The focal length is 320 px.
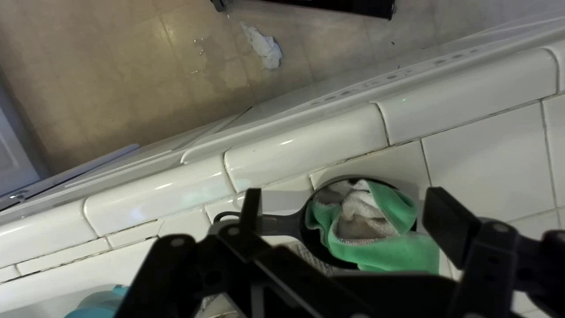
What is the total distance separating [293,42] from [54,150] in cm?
105.7

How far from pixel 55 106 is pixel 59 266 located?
1.19m

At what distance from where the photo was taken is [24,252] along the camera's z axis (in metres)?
0.35

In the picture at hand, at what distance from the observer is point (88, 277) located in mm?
357

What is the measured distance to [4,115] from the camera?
1189 mm

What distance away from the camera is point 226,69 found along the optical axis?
1210 mm

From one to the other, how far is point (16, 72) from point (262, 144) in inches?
56.22

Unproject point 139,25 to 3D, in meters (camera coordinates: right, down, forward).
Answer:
(-0.534, -0.498, 1.191)

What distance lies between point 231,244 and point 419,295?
59 millimetres

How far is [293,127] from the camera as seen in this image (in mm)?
321

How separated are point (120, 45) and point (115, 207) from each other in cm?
109.7

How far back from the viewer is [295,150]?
1.020 ft

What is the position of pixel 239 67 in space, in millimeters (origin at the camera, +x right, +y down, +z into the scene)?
(-169, -348, 1205)

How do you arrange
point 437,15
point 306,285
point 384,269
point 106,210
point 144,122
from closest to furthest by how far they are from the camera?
point 306,285, point 384,269, point 106,210, point 437,15, point 144,122

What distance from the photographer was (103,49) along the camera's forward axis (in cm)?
122.1

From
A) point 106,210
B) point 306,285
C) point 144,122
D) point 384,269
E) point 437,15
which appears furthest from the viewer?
point 144,122

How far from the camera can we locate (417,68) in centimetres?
40.4

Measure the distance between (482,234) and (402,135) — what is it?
0.663 feet

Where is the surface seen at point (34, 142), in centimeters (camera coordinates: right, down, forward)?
(-100.2, -7.5, 129.7)

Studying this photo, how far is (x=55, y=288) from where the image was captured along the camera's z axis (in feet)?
1.19

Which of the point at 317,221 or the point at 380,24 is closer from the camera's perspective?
the point at 317,221

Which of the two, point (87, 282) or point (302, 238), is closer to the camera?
point (302, 238)

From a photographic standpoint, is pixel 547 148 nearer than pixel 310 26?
Yes
